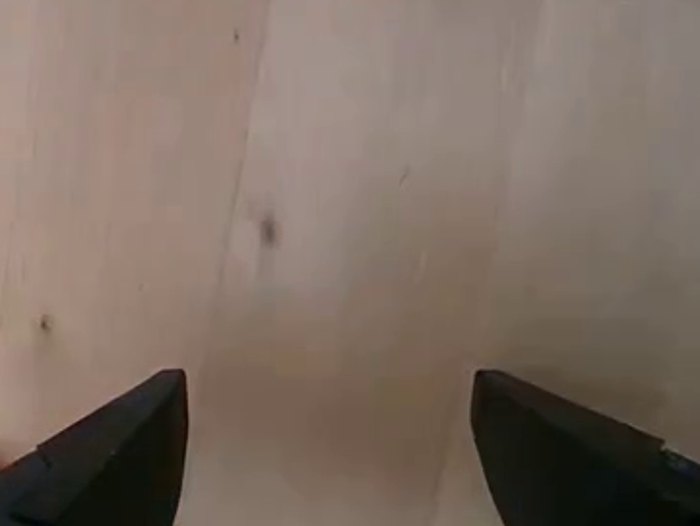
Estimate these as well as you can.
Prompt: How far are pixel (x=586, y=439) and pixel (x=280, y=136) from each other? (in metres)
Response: 0.070 metres

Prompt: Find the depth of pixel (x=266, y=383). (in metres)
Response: 0.116 metres

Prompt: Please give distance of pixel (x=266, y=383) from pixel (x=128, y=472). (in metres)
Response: 0.046 metres

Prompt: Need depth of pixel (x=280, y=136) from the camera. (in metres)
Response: 0.115 metres

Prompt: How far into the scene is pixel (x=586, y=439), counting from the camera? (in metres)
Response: 0.080 metres

